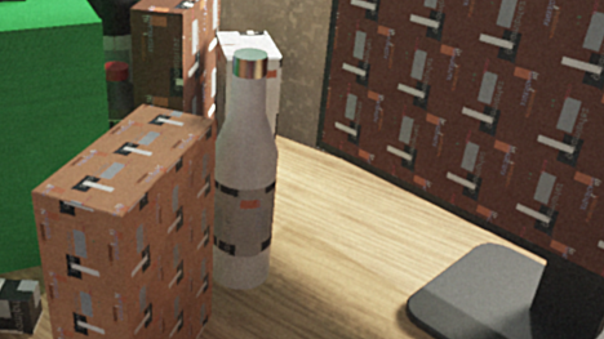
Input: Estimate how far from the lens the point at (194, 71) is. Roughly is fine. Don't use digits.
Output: Seventy-two centimetres.
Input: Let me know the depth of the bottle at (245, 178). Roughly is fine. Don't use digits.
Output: Fifty-five centimetres.
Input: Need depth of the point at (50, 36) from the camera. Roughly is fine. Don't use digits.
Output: Fifty centimetres.
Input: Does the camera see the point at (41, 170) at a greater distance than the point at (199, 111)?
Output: No.
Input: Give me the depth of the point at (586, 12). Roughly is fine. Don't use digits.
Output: Forty-nine centimetres.
